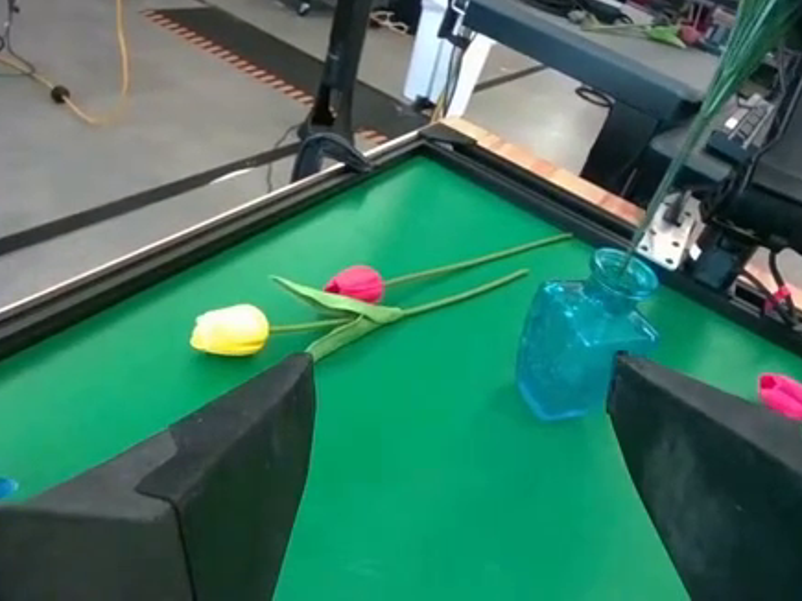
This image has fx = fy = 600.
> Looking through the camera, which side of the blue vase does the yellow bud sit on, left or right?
Left
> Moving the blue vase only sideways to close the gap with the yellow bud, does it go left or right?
Left
